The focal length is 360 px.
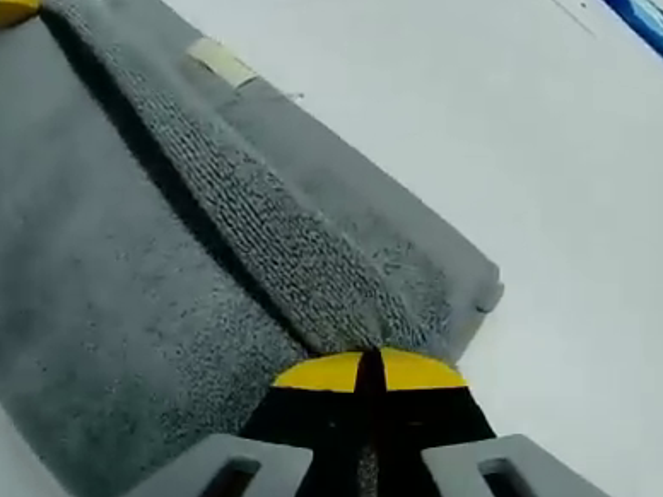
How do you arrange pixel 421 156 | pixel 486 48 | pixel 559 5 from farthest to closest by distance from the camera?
1. pixel 559 5
2. pixel 486 48
3. pixel 421 156

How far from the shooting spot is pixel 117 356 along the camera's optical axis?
0.367 ft

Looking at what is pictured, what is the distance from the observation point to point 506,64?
18.7cm

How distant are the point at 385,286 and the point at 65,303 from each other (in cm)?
12.4

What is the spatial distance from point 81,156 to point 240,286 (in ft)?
0.311

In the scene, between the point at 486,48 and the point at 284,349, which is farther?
the point at 486,48

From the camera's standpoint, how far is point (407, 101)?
0.166 metres

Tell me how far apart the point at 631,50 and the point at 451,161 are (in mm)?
313

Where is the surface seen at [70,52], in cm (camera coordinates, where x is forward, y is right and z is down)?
(13.8, -14.8, -9.9)

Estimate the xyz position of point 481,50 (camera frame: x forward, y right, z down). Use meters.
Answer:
(0.186, 0.093, -0.121)

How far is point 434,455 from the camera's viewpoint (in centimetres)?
6.3

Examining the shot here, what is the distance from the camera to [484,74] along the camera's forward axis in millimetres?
180

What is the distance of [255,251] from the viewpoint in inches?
4.91

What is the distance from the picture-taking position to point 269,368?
119mm

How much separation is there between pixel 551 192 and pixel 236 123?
0.532 feet

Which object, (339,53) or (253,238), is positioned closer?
(253,238)

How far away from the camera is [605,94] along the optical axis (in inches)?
7.98

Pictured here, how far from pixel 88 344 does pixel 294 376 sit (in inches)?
3.28

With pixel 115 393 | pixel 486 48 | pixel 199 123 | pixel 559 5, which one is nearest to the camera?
pixel 115 393

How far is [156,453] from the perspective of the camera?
0.106 metres

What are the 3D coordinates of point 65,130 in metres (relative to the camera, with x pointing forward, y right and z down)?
(0.131, -0.128, -0.049)

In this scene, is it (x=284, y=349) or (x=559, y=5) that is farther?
(x=559, y=5)

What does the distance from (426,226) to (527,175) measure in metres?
0.075
